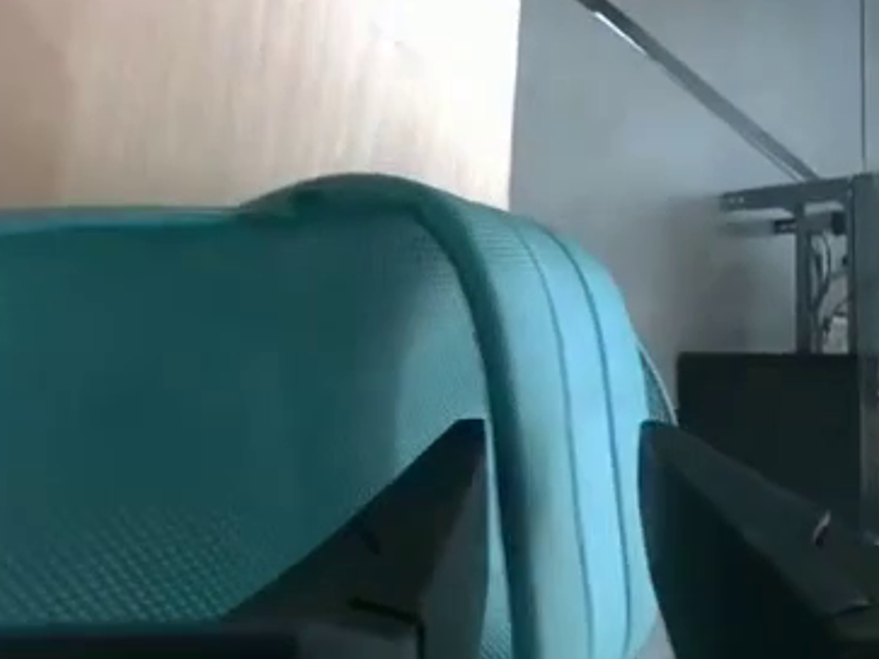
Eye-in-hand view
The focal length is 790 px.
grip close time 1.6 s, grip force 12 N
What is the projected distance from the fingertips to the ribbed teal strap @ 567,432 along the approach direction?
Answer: About 1.2 centimeters along the axis.
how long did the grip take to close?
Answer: The grip took 1.6 s to close.
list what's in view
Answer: A teal fabric item with mesh, dark gripper jaws, a light wood-look surface, a grey floor, and a metal frame with cables.
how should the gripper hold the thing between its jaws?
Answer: Gently, by the edge.
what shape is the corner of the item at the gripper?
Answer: The corner is rounded.
